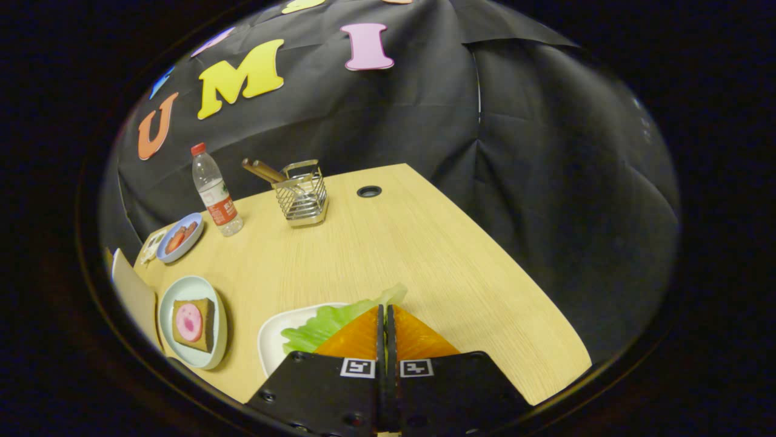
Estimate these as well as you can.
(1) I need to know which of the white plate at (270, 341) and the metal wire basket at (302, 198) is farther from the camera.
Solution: the metal wire basket
